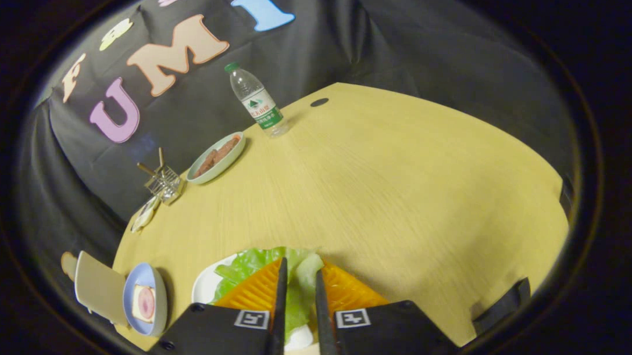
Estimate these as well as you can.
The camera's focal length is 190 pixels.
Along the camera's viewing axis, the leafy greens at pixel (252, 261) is 6.3 in out.
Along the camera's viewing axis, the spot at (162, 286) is 7.2 in out.
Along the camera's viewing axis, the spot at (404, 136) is 10.4 in out.
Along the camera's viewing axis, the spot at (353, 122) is 14.1 in out.
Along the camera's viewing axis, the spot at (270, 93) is 26.6 in out.
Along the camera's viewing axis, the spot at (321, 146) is 13.3 in out.
